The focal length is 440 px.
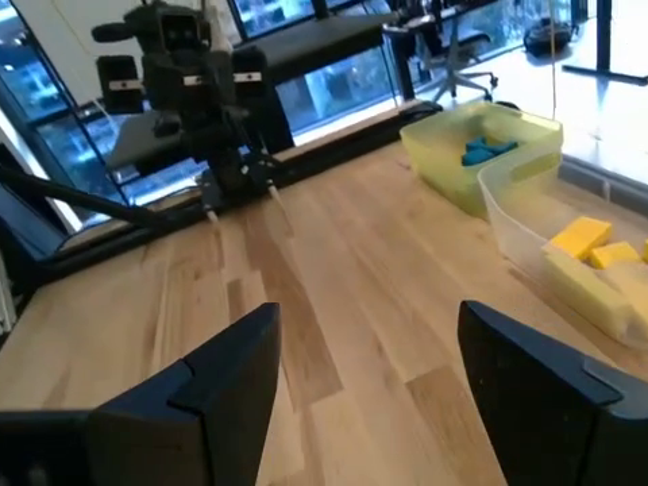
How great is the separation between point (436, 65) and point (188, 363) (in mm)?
3341

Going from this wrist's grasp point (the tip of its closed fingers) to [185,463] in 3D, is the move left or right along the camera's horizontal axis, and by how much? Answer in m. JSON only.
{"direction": "left", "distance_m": 0.030}

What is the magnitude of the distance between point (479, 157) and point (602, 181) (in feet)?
0.48

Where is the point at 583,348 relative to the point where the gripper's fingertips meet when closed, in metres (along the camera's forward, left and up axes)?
(0.203, -0.176, -0.058)

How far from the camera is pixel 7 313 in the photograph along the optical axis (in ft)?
2.10

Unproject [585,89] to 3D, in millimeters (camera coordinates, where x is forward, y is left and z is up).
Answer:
(3001, -1833, 1074)

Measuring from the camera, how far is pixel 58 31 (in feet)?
9.17

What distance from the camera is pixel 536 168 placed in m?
0.46

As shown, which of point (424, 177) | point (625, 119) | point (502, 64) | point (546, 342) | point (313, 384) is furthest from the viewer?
point (502, 64)

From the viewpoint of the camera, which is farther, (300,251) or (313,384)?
(300,251)

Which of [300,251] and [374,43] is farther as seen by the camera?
[374,43]

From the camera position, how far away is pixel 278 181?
0.75 meters

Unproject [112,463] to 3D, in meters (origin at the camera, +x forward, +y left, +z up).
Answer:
(0.040, 0.019, -0.020)

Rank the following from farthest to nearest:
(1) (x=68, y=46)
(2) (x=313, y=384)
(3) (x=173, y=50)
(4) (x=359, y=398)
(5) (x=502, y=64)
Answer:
(5) (x=502, y=64) > (1) (x=68, y=46) > (3) (x=173, y=50) > (2) (x=313, y=384) > (4) (x=359, y=398)

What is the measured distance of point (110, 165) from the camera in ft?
3.48

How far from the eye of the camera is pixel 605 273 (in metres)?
0.31

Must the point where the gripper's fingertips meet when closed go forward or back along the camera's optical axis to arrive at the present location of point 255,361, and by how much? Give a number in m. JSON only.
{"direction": "back", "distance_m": 0.027}

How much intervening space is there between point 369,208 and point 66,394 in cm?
41.2

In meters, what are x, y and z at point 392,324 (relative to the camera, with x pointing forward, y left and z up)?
(0.396, -0.062, -0.074)

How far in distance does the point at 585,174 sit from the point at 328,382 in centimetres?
35.1

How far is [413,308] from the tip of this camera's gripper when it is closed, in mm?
306

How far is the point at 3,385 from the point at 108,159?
2.355ft

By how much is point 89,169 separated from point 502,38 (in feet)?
11.67

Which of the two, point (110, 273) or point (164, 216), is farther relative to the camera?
point (164, 216)

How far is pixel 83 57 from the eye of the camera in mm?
2909

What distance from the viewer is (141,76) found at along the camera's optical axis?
51.4 centimetres

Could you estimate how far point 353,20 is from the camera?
1237 millimetres
